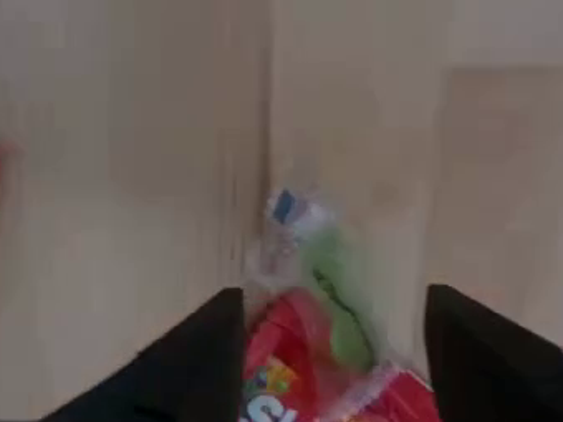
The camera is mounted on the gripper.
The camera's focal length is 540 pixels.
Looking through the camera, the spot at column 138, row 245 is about 15cm away.
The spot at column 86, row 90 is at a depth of 13cm.
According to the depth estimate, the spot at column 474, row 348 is 8cm from the camera.
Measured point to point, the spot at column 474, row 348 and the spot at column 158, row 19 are 10cm apart.
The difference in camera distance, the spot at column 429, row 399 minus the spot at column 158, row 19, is 5cm.
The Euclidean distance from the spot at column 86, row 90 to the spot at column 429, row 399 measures 14cm.
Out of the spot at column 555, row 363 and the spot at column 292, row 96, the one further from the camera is the spot at column 292, row 96.
